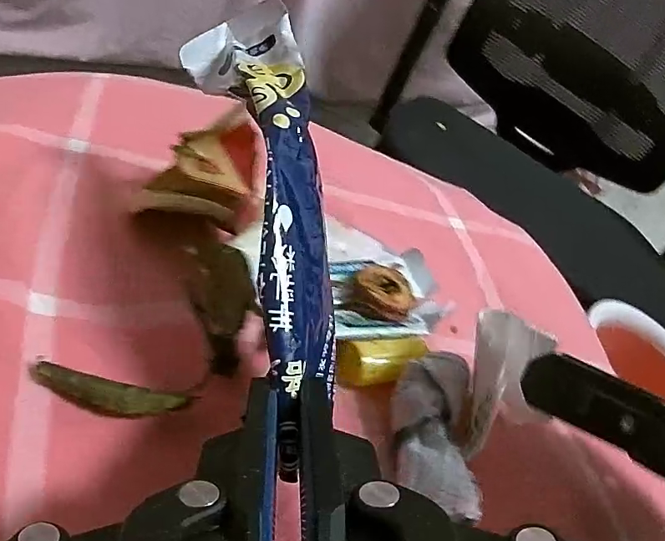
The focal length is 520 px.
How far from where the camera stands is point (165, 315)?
0.535 feet

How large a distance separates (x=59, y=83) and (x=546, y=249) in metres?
0.456

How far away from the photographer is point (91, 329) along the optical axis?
14.4 cm

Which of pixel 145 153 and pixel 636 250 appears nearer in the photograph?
pixel 145 153

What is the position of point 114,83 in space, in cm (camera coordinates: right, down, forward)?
(-13.1, -11.5, 27.7)

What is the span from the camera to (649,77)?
724 mm

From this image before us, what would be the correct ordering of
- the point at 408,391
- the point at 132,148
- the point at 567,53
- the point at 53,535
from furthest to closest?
1. the point at 567,53
2. the point at 132,148
3. the point at 408,391
4. the point at 53,535

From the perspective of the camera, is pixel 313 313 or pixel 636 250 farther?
pixel 636 250

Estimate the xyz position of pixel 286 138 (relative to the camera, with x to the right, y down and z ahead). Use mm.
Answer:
(-12, -36, 135)

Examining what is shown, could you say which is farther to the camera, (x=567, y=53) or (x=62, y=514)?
(x=567, y=53)

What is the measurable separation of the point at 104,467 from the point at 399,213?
212 mm

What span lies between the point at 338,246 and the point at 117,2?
0.854 m

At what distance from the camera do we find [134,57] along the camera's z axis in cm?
88.1

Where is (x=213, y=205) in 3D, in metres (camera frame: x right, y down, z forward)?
(-0.047, -0.026, 0.199)

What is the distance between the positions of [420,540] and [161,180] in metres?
0.176

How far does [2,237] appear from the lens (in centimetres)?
15.3

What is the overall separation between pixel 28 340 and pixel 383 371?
0.380ft

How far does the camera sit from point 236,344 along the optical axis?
16.4cm

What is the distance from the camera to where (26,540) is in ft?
0.197

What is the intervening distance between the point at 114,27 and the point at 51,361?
0.917 metres

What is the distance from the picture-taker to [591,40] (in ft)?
2.407

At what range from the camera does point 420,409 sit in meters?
0.154

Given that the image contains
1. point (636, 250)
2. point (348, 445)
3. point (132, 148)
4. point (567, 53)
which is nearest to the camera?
point (348, 445)
